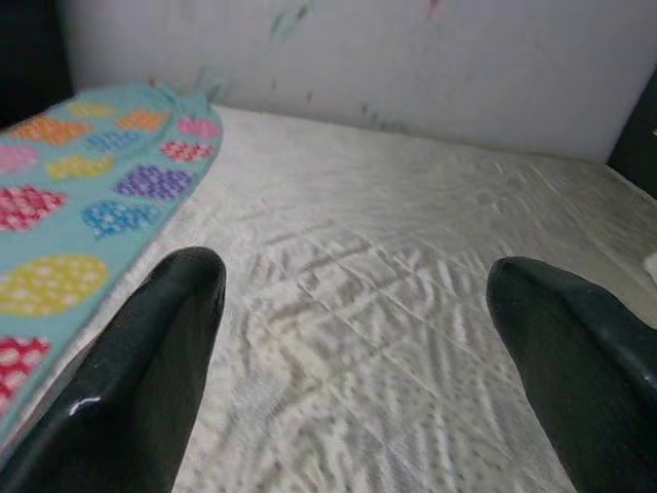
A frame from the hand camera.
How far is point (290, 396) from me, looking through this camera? 19.2 in
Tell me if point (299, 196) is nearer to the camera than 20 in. no
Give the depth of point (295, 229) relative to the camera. 31.5 in
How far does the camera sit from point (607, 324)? 2.6 in
